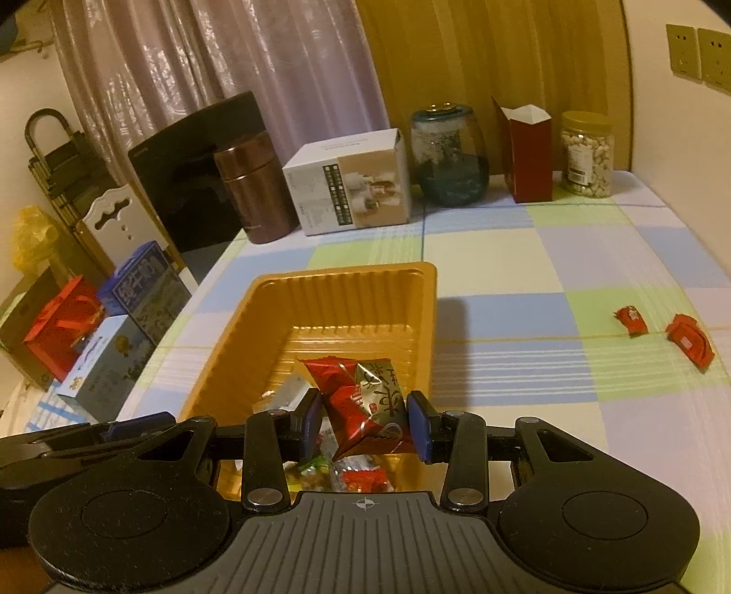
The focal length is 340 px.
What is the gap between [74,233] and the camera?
1.355 meters

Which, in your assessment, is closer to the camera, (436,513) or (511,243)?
(436,513)

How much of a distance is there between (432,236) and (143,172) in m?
0.842

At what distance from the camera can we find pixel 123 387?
69.5 cm

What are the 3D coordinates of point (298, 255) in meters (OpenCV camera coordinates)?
(-0.107, -0.102, 0.554)

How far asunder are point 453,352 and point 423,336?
7.0 centimetres

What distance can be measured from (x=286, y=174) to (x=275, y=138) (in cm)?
115.0

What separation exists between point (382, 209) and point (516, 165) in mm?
230

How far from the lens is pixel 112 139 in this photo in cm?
144.7

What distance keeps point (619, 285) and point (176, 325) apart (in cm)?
63.8

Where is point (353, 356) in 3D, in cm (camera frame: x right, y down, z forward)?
(-1.0, 4.3, 36.5)

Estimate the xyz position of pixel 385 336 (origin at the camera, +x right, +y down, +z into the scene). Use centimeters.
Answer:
(2.4, 2.2, 37.4)

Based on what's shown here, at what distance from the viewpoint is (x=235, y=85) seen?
1242mm

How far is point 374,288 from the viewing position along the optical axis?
1.206 ft

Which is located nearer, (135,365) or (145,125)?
(135,365)

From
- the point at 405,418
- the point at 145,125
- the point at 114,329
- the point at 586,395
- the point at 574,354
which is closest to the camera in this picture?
the point at 405,418

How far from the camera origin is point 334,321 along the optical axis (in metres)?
0.401

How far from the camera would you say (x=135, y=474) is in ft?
0.181

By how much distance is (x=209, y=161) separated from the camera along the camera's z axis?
0.730m

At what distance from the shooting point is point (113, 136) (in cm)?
143.3

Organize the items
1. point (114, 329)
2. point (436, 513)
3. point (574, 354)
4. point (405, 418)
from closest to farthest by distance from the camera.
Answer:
1. point (436, 513)
2. point (405, 418)
3. point (574, 354)
4. point (114, 329)

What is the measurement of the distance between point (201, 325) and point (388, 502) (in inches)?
19.22

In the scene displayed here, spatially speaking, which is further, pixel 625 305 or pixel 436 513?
pixel 625 305
